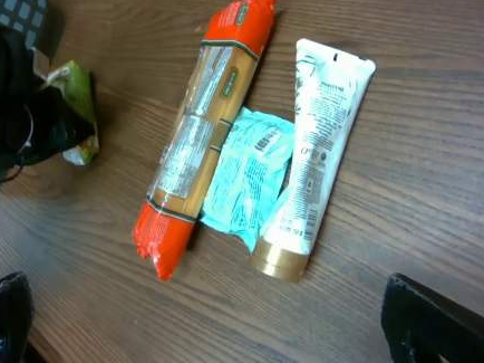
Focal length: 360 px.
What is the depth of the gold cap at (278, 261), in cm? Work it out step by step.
Real size ≈ 4.5 cm
Opposite edges: (253, 252), (303, 270)
Size in pixels = √((303 - 253)² + (270 - 252)²) = 53 px
Distance = focal length × real size / size in pixels = 360 × 4.5 / 53 = 30.6 cm
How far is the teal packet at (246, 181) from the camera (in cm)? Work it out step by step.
Real size ≈ 12.4 cm
Opposite edges: (229, 232), (270, 115)
Size in pixels = √((270 - 229)² + (232 - 115)²) = 124 px
Distance = focal length × real size / size in pixels = 360 × 12.4 / 124 = 36.0 cm
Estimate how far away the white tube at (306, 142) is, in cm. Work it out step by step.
Real size ≈ 20.4 cm
Opposite edges: (264, 271), (338, 50)
Size in pixels = √((338 - 264)² + (271 - 50)²) = 233 px
Distance = focal length × real size / size in pixels = 360 × 20.4 / 233 = 31.5 cm
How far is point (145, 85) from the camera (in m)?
0.48
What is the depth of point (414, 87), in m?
0.32
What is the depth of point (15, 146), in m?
0.36
